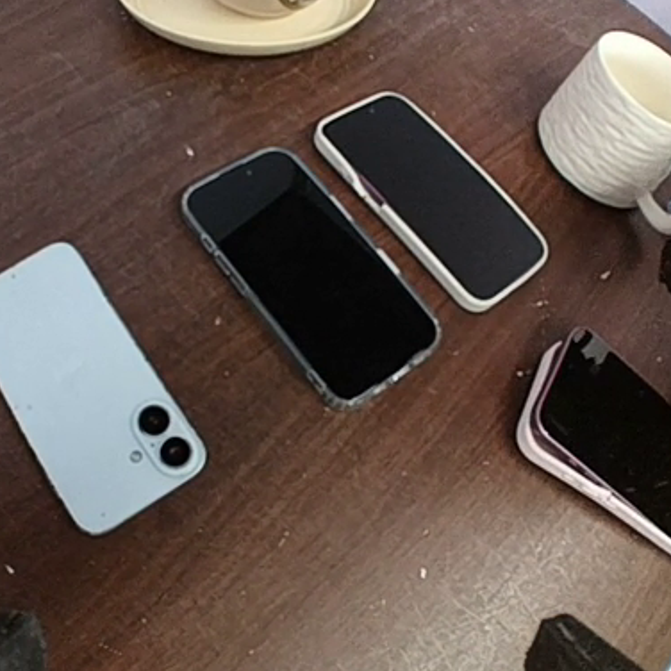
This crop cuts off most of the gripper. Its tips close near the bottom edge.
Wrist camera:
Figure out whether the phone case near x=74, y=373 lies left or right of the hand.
Left.

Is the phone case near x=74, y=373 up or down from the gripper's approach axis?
Down.

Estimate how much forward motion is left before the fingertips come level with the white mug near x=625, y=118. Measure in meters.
0.277m.

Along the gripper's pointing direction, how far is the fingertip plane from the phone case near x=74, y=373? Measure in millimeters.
186mm.

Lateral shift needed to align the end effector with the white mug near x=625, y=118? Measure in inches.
Right: 8.1in.

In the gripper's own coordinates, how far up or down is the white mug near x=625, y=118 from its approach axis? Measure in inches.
Up: 3.4in.

